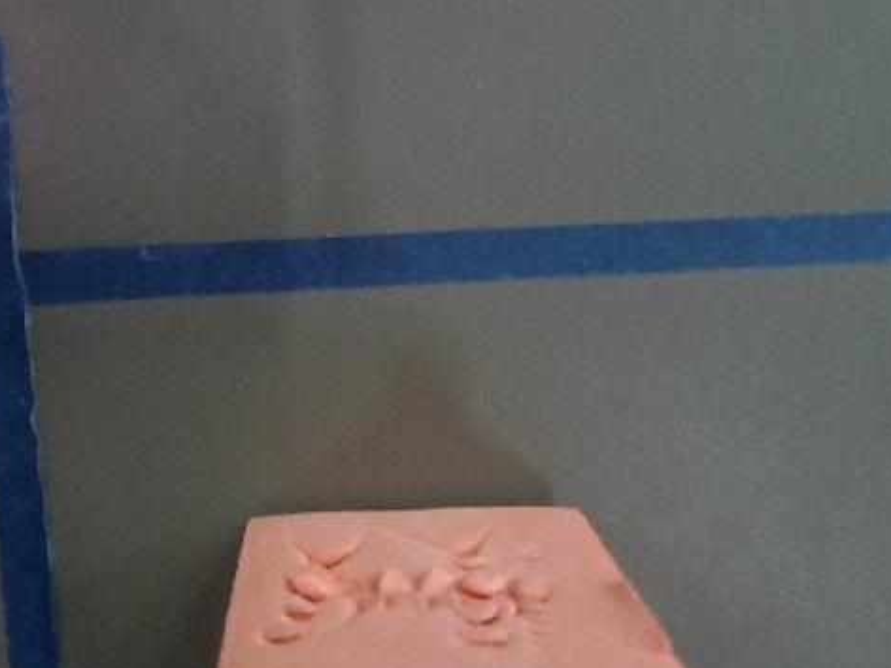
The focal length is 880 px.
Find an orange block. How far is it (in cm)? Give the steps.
Location: (429, 614)
Edges: (229, 615), (650, 615)
Span in pixels = 650 - 229 = 421 px
Real span ~ 6.0 cm
Distance = focal length * real span / span in pixels = 880 * 6.0 / 421 = 12.5 cm
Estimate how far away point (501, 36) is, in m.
0.157
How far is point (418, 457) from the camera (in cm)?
16.8
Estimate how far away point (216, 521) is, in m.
0.166
